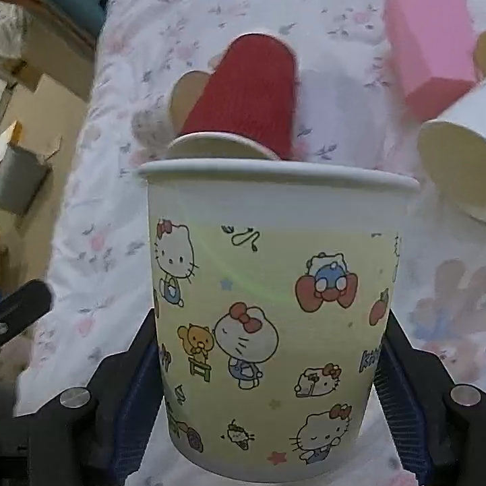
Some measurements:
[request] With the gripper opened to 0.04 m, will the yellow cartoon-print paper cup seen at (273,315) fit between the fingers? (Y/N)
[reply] N.
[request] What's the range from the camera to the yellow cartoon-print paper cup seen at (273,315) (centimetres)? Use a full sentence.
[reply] Seen from the camera, the yellow cartoon-print paper cup seen at (273,315) lies at a depth of 7.6 cm.
